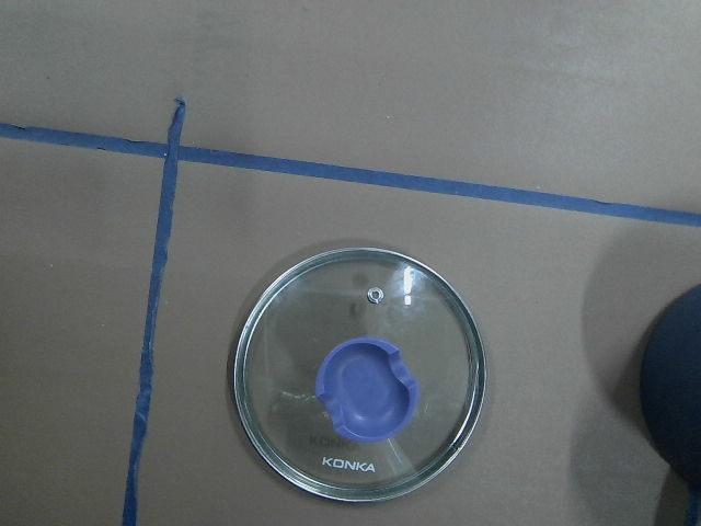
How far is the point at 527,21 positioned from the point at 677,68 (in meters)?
0.117

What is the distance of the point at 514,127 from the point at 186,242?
0.245 metres

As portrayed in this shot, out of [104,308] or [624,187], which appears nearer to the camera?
[104,308]

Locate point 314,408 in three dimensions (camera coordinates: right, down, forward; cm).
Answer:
(-2.5, 9.9, 35.5)

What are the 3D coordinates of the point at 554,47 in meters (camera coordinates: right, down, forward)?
(0.147, -0.157, 0.366)

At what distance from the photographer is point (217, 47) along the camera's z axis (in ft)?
1.154

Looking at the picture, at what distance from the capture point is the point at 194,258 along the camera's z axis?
1.151 ft

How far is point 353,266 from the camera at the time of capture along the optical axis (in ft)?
1.172

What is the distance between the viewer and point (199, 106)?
1.152ft

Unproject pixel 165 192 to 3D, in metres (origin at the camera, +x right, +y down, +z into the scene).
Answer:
(-0.127, -0.051, 0.350)

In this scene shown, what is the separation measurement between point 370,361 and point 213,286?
12.3 cm

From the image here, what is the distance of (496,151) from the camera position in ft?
1.193

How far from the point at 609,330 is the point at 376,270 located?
17.5 centimetres

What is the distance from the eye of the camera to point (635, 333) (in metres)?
0.370

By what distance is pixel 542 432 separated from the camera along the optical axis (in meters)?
0.365

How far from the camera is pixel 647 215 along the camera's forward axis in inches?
14.60

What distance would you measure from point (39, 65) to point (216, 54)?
0.119 m

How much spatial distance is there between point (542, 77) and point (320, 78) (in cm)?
15.9

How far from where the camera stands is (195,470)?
0.350 metres

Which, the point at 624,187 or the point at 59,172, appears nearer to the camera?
the point at 59,172
